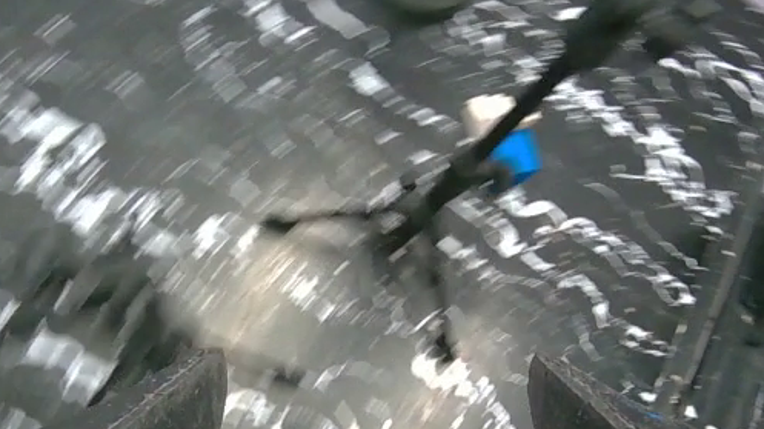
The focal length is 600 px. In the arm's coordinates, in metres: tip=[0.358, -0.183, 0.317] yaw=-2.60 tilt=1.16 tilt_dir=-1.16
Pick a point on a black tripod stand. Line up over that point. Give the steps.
Black tripod stand: at (632, 5)
Where the gripper would land: (264, 426)
Gap right in the picture ≈ 0.096 m
Gap up in the picture ≈ 0.137 m
Picture right, in the arm's axes = (cos(yaw), sin(yaw)) = (cos(-2.60), sin(-2.60)) = (-0.857, -0.516)
Picture up, in the arm's axes = (-sin(yaw), cos(yaw)) = (0.516, -0.857)
Move = gap right × picture right + gap up × picture up = 0.096 × (-0.857, -0.516) + 0.137 × (0.516, -0.857) = (-0.012, -0.167) m
Target = tip + move = (0.358, -0.183) + (-0.012, -0.167) = (0.346, -0.350) m
Distance to move = √((-0.012)² + (-0.167)²) = 0.167 m
Lined up already (within 0.02 m)? 0.167 ≥ 0.02, so no
